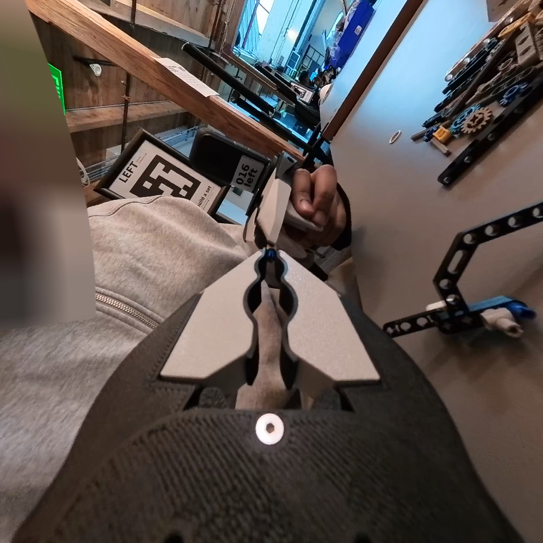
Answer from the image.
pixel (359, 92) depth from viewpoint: 642 mm
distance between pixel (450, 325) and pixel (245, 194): 4782 mm
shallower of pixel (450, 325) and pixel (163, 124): Pixel (450, 325)
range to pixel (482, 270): 119 mm
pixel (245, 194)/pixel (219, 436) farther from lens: Pixel (245, 194)
